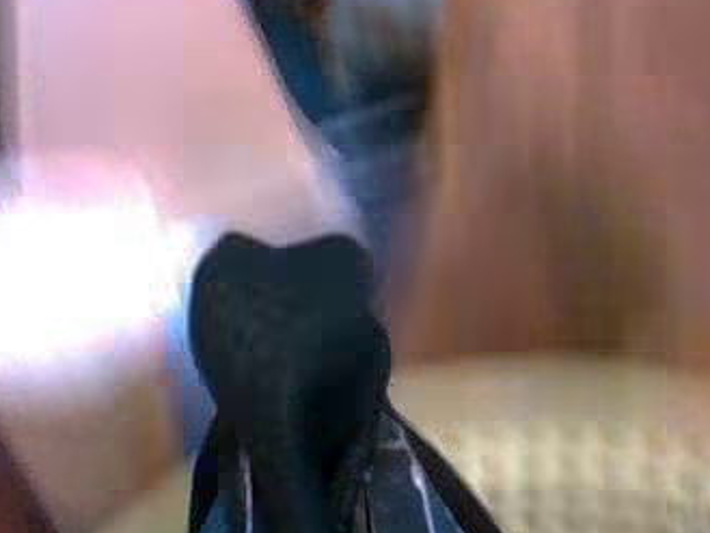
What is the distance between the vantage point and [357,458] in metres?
0.084

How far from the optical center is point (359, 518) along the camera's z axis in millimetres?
79

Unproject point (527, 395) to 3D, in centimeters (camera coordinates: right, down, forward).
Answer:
(5.6, 4.3, 29.3)

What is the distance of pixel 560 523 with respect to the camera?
0.281 metres

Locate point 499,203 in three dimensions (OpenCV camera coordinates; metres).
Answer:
(0.045, -0.020, 0.287)

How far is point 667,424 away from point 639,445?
14mm

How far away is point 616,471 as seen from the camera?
276 millimetres

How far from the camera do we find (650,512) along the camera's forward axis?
273 mm

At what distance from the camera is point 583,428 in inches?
11.03

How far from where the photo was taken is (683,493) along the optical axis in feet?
0.880

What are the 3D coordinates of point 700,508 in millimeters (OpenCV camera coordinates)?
(102, 72, 267)

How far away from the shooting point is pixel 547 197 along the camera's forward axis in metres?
0.268

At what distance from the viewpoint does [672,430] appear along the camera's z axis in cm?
25.9
